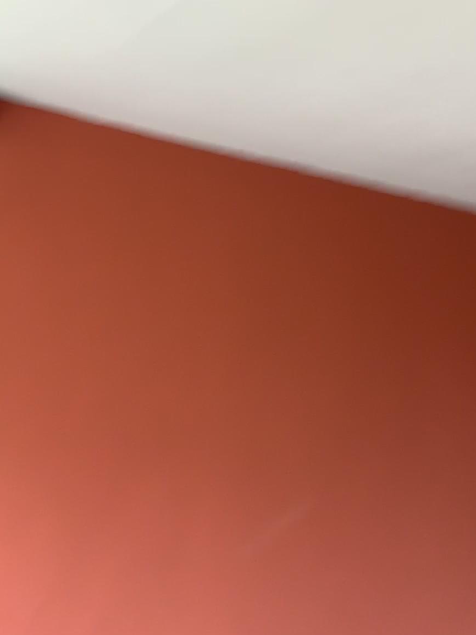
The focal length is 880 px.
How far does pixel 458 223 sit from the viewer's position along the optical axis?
277 cm

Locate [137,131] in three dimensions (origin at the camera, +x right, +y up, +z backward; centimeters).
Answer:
(-25, 46, -220)

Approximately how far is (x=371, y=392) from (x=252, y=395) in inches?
16.3

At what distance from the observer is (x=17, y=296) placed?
2.04 m

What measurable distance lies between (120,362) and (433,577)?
1.20 m

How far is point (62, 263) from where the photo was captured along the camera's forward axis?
2.10 m

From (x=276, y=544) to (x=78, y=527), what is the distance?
0.56m

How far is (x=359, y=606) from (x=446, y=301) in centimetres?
96

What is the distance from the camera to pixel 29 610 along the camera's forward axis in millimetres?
1991

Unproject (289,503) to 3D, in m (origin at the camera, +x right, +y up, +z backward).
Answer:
(0.14, -0.50, -2.38)

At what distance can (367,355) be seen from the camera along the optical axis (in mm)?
2557

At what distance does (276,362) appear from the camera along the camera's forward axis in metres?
2.39

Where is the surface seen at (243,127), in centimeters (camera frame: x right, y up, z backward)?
(2, 46, -217)

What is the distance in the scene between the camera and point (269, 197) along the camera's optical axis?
95.1 inches

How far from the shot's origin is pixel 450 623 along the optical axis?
2.65 m

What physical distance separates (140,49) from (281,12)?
319 mm

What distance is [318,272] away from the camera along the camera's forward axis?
2.48 meters

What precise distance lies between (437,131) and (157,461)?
1.06 metres
